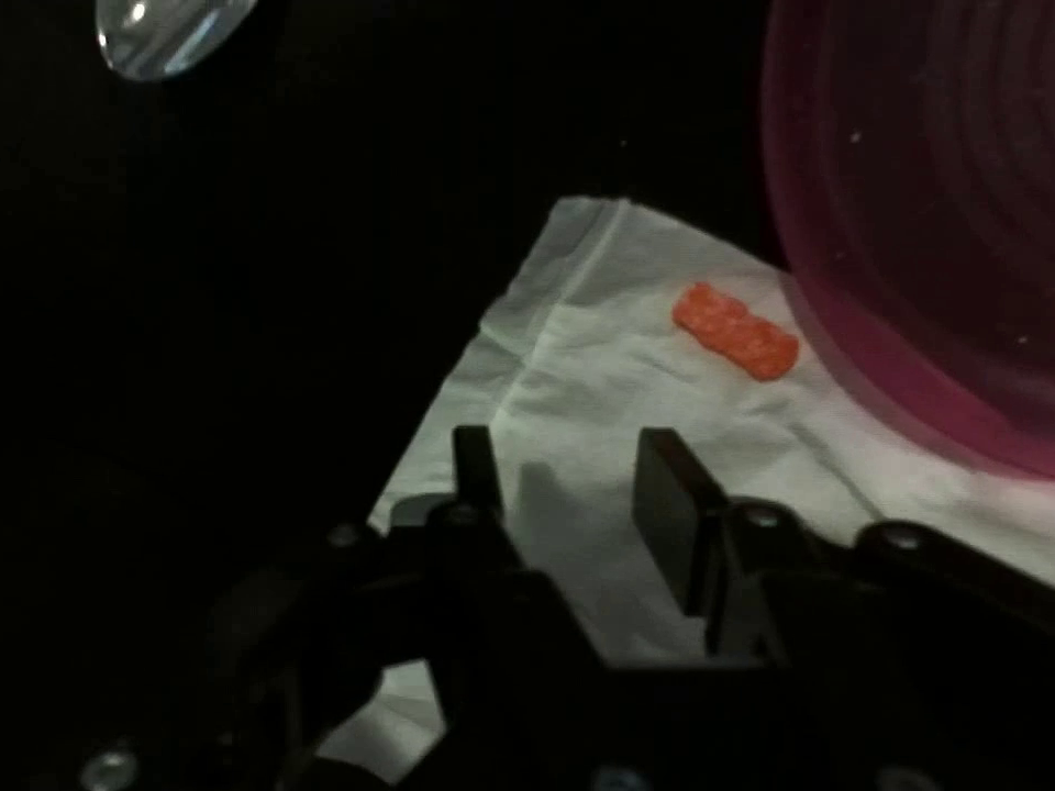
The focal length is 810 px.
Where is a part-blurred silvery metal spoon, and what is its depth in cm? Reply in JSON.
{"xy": [160, 34], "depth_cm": 18.3}
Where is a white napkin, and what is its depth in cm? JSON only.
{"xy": [580, 369], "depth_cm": 20.9}
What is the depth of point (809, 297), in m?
0.184
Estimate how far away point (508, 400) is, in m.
0.216
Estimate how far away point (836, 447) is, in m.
0.202
